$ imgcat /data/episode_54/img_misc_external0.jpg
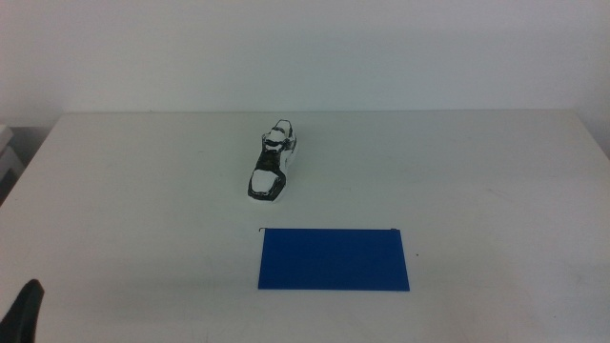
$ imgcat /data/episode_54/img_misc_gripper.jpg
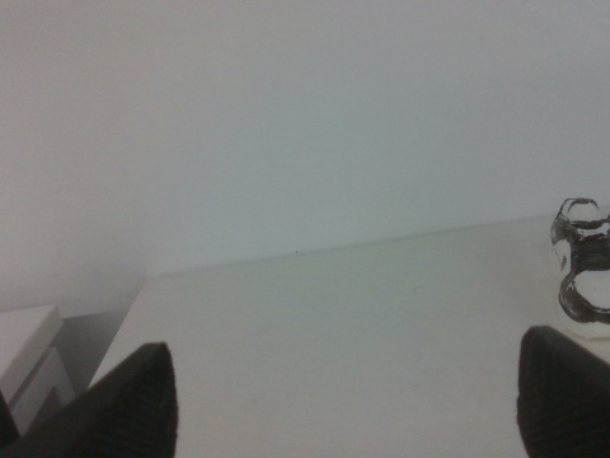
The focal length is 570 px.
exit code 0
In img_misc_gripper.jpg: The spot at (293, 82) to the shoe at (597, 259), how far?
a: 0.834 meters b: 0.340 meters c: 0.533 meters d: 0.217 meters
b
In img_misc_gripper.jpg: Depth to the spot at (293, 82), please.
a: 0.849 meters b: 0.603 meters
b
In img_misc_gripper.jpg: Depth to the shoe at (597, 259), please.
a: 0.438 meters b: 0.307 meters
a
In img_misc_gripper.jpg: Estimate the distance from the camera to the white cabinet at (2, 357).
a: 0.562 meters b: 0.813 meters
a
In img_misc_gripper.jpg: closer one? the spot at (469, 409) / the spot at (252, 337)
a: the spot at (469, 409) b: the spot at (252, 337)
a
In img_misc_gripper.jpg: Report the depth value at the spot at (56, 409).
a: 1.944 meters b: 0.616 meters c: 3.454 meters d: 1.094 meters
b
